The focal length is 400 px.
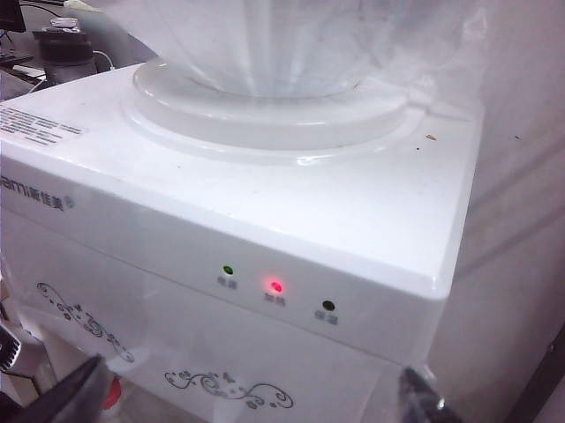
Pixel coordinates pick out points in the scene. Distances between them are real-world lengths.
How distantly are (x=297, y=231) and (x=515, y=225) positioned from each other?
1.101ft

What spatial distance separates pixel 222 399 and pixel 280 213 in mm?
123

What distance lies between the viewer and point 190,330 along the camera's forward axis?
0.697ft

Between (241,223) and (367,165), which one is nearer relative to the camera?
(241,223)

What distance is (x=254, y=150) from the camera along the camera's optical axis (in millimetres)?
226

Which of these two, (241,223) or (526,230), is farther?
(526,230)

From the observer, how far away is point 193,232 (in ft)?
0.584

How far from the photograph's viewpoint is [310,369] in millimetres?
189

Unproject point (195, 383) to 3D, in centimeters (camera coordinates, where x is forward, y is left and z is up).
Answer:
(23.4, 5.3, -10.1)

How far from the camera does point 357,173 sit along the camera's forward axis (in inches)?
8.43

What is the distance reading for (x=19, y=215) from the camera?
9.35 inches

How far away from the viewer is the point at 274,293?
17.5 cm

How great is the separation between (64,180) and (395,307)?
169 mm

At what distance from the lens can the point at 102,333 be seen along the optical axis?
0.257m

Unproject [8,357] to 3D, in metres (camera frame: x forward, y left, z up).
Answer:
(0.276, 0.192, -0.101)

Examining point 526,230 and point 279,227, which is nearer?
point 279,227

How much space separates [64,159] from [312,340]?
0.505ft

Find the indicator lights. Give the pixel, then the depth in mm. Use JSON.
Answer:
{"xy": [274, 286], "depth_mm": 173}
